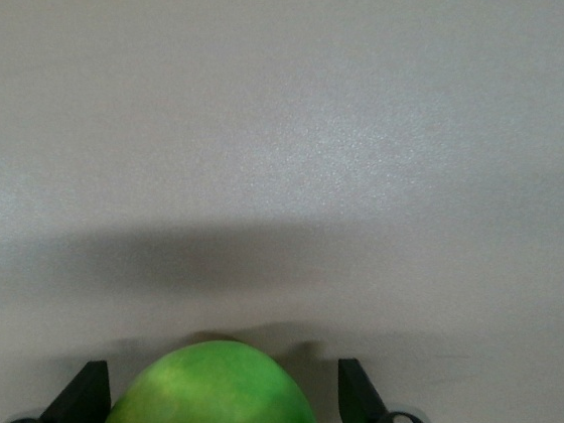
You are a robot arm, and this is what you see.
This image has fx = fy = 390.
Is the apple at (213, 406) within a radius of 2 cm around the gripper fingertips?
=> Nope
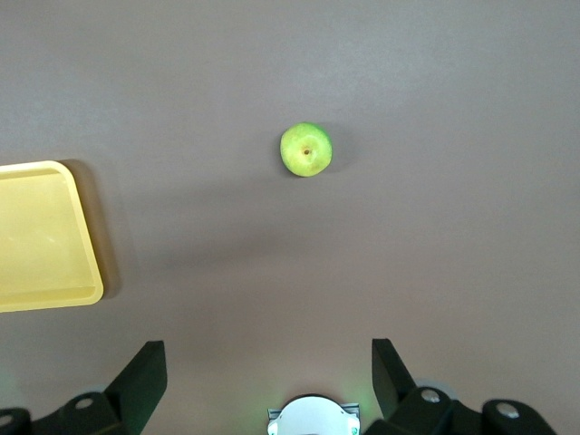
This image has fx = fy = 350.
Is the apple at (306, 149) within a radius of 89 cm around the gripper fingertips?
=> Yep
